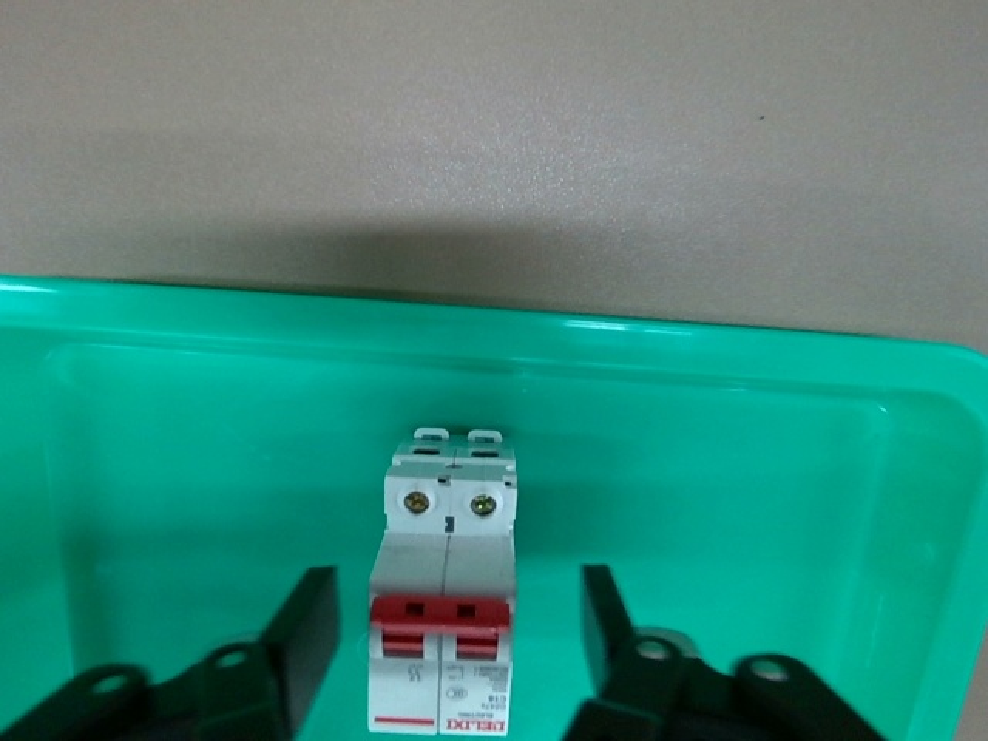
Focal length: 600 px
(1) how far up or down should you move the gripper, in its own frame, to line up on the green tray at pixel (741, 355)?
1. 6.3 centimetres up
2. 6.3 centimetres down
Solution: 1.
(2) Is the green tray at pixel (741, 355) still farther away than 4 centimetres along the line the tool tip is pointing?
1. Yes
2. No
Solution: 2.
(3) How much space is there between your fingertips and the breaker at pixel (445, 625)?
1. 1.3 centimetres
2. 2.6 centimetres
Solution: 2.
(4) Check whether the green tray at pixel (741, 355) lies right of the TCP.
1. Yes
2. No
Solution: 1.
